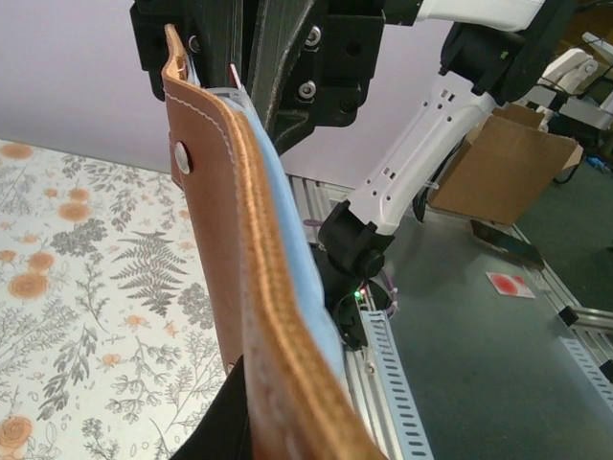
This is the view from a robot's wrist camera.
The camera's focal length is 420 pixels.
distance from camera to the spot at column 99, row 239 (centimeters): 55
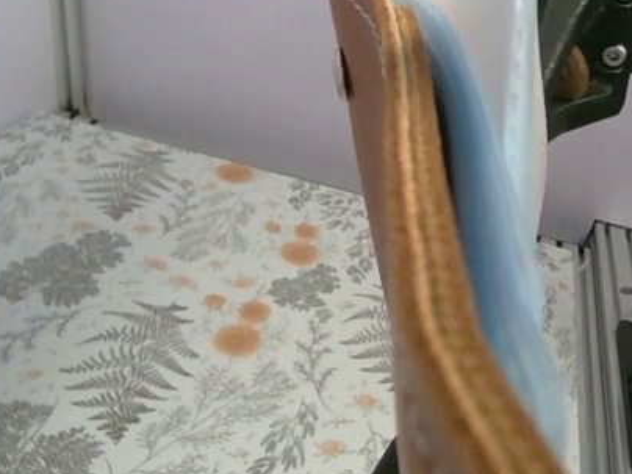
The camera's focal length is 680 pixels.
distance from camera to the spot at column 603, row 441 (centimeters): 56
